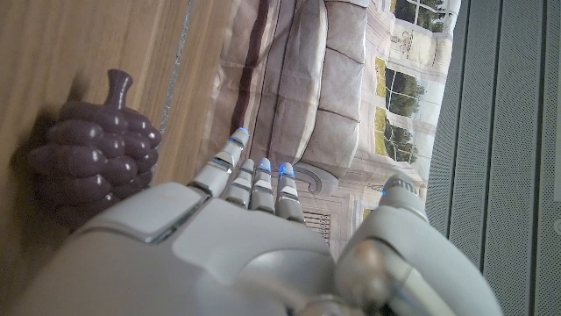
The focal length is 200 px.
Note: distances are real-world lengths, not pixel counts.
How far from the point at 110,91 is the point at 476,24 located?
2.117 metres

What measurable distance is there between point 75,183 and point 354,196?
66.4 cm

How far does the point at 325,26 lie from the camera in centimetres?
60.1

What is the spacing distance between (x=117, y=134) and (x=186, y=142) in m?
0.309

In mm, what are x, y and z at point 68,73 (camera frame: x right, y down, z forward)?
(-151, -60, 138)

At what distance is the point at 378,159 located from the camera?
0.613m

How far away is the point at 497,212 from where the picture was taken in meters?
1.083

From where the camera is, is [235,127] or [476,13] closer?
[235,127]

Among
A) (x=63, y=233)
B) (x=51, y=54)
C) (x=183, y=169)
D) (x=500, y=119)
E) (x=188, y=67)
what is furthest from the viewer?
(x=500, y=119)

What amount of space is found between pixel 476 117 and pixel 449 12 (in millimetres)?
845

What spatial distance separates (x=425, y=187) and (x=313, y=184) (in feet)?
1.445

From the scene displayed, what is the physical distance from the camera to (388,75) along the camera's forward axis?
2.404 feet

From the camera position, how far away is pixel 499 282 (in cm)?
102.3

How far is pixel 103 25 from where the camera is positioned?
0.524ft

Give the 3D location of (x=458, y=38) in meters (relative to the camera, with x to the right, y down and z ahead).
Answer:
(1.305, -0.873, 1.463)

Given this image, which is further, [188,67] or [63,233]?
[188,67]

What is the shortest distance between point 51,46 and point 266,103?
45.2cm

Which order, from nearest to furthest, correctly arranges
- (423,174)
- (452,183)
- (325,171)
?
(325,171)
(423,174)
(452,183)

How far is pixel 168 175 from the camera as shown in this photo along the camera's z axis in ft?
1.205

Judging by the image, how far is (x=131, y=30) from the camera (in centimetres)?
19.2

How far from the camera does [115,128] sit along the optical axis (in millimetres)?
133

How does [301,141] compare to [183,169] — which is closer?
[183,169]

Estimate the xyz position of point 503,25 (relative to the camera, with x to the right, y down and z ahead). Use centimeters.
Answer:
(139.7, -82.2, 125.0)
